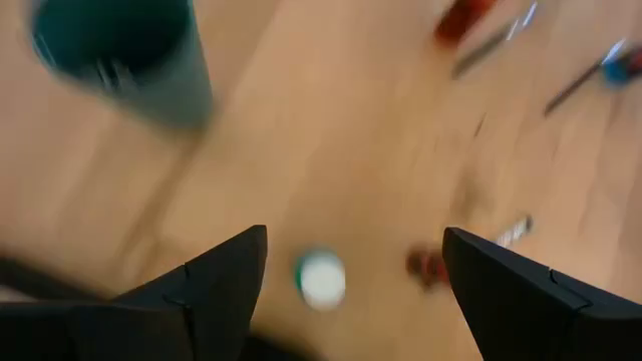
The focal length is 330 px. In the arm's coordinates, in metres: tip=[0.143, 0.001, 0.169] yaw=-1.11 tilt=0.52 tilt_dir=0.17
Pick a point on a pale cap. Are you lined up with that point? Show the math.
Pale cap: at (321, 279)
Where the gripper would land: (303, 234)
Error right in the picture ≈ 0.002 m
Error up in the picture ≈ -0.025 m
Picture right, in the arm's axes = (cos(yaw), sin(yaw)) = (cos(-1.11), sin(-1.11)) = (0.445, -0.896)
Picture up, in the arm's axes = (-sin(yaw), cos(yaw)) = (0.896, 0.445)
Move = error right * picture right + error up * picture up = 0.002 * (0.445, -0.896) + (-0.025) * (0.896, 0.445) = (-0.022, -0.013) m
Target = tip + move = (0.143, 0.001) + (-0.022, -0.013) = (0.121, -0.012) m
Length of the move = sqrt((-0.022)^2 + (-0.013)^2) = 0.026 m
Lined up (within 0.02 m)? 0.026 >= 0.02, so no
